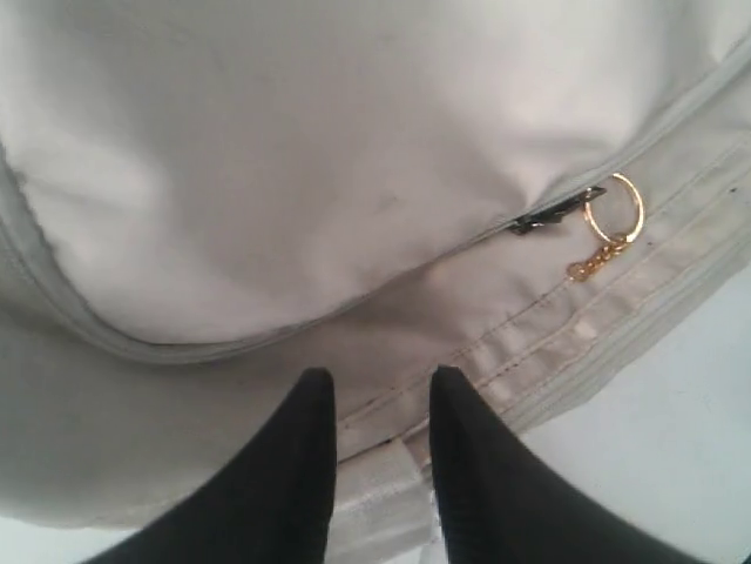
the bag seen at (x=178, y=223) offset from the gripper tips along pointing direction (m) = 0.051
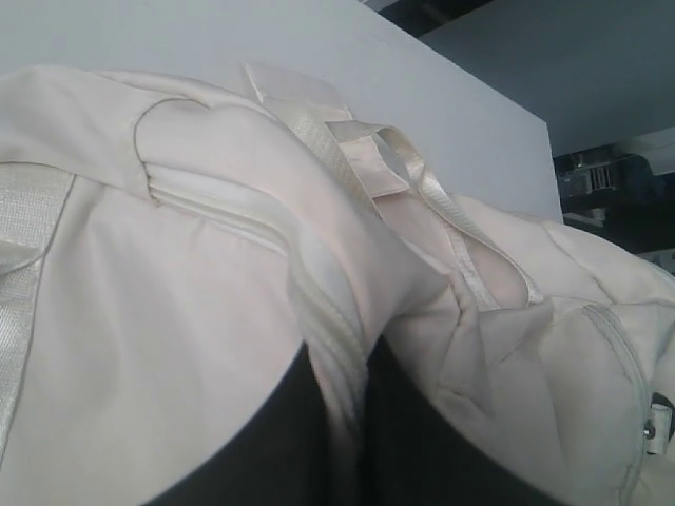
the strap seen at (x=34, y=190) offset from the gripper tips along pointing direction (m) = 0.099
